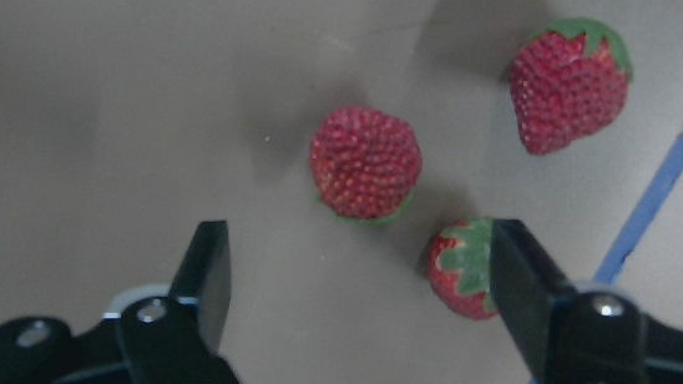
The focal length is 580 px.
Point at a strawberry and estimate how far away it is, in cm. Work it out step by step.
Location: (572, 71)
Edge pixels: (544, 30), (591, 132)
Size in pixels = sqrt((591 - 544)^2 + (132 - 30)^2) = 112 px
Real size ≈ 3.0 cm
Distance from the camera = focal length * real size / size in pixels = 580 * 3.0 / 112 = 15.5 cm
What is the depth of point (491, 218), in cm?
19.0
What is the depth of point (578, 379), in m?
0.080
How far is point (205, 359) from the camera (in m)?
0.085
